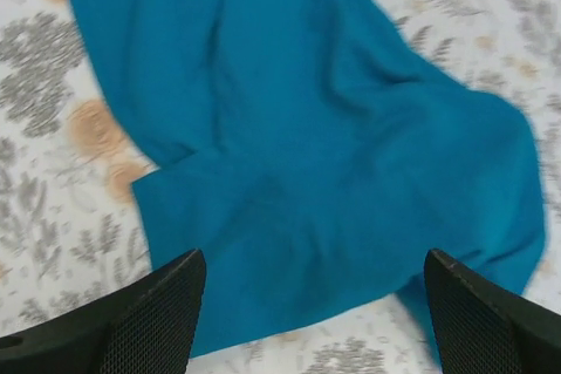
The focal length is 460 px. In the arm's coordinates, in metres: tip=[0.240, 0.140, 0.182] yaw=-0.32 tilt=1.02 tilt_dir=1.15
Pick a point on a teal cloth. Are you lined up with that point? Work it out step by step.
Teal cloth: pixel (321, 157)
Spot straight below the gripper: (281, 263)
Gap right in the image ≈ 0.027 m
Gap up in the image ≈ 0.068 m
Image right, in the arm's axes = (cos(yaw), sin(yaw)) = (cos(-0.32), sin(-0.32)) = (0.949, -0.315)
Image up, in the arm's axes = (-sin(yaw), cos(yaw)) = (0.315, 0.949)
Move = gap right × image right + gap up × image up = 0.027 × (0.949, -0.315) + 0.068 × (0.315, 0.949) = (0.047, 0.056) m
Goal = tip + move = (0.240, 0.140) + (0.047, 0.056) = (0.287, 0.196) m
Length of the move = √(0.047² + 0.056²) = 0.073 m
Lined up (within 0.02 m)? 0.073 ≥ 0.02, so no
